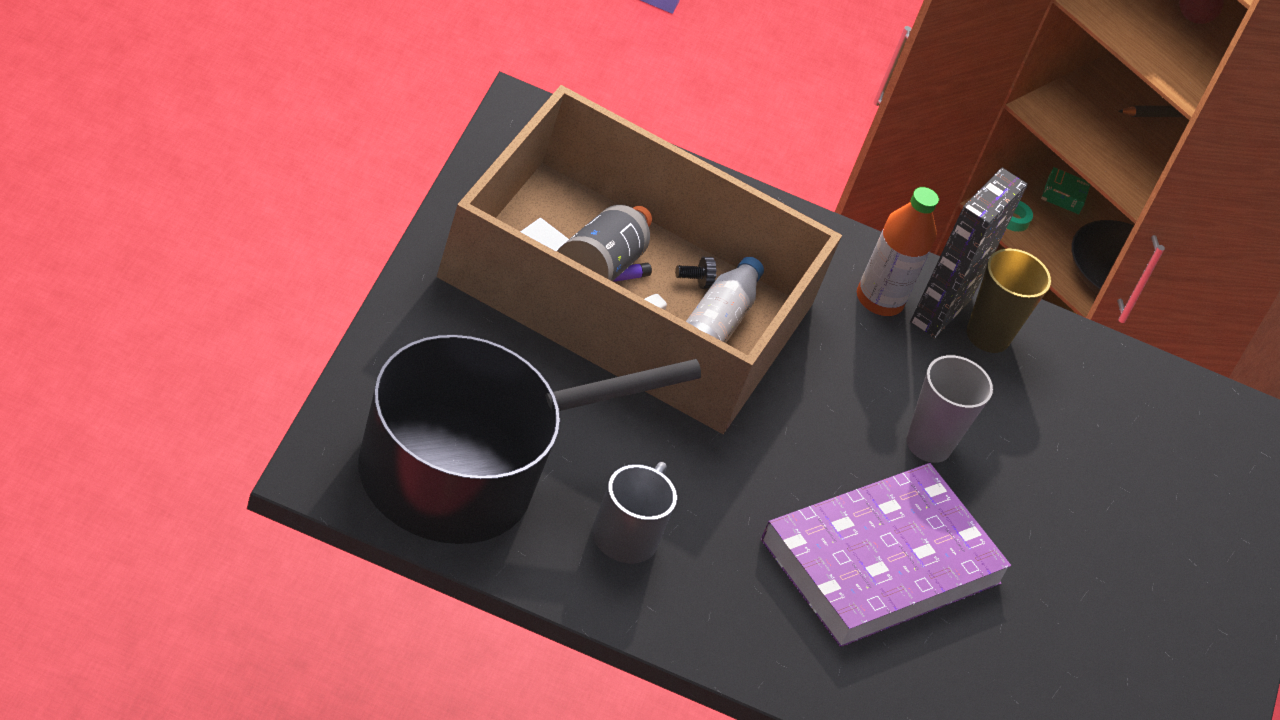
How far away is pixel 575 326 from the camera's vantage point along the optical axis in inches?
134.38

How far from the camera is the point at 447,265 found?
344.6 cm

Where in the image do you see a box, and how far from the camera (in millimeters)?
(968, 252), 3503 millimeters

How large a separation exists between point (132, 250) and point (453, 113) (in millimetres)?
660

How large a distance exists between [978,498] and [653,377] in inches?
17.40

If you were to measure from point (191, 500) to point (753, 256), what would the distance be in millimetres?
1148

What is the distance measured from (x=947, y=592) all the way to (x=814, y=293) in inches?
17.18

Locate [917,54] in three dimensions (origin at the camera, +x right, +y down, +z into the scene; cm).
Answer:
(41.1, -45.3, 444.5)

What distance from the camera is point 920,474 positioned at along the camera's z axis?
11.156 feet

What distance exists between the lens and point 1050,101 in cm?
473.0

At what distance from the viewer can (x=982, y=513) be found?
3.431 meters

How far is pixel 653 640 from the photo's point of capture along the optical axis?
3186 millimetres

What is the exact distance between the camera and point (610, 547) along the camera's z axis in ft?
10.625

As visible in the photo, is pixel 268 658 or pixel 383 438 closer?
pixel 383 438

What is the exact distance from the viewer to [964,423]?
11.178ft

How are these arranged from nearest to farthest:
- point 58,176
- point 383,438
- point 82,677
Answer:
point 383,438 < point 82,677 < point 58,176

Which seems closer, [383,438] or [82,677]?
[383,438]

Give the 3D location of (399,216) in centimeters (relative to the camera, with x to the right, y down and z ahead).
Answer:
(-38.8, -23.1, 484.0)

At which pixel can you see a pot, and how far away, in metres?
(471, 434), 3.311 metres
